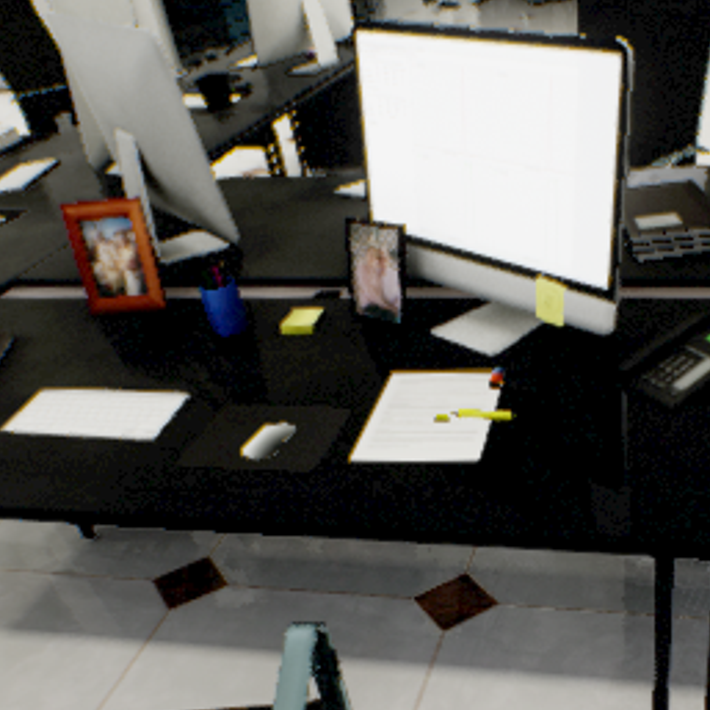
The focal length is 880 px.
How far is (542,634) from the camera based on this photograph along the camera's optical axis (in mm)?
2007

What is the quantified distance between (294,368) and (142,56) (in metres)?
0.75

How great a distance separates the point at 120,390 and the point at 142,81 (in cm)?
70

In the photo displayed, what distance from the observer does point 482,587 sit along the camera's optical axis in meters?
2.21

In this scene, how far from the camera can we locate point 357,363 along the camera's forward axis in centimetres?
176

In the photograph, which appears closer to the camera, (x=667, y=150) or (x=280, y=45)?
(x=667, y=150)

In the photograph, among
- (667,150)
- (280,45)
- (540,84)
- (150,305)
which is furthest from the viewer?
(280,45)

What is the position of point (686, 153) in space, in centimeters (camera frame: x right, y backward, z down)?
(102, -277, -61)

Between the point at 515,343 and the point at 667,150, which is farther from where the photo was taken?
the point at 667,150

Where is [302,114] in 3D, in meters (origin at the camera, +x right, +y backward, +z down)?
(-0.24, -5.74, -1.32)

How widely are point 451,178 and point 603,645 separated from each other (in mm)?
1074

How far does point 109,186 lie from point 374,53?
1.57m

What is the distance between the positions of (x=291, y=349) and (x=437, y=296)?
37 centimetres

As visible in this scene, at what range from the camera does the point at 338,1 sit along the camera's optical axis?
4565 millimetres

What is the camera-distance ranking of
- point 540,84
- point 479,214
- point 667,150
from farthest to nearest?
point 667,150
point 479,214
point 540,84

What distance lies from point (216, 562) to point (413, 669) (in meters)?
0.75

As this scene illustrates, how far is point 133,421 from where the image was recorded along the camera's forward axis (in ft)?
5.52

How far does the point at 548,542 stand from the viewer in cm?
118

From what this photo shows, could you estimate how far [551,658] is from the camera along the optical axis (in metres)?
1.93

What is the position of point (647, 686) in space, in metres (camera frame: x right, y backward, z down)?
(0.64, -1.79, 0.73)

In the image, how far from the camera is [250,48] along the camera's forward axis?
5.28 metres

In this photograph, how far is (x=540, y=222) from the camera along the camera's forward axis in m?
1.58

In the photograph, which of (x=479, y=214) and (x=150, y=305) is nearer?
(x=479, y=214)
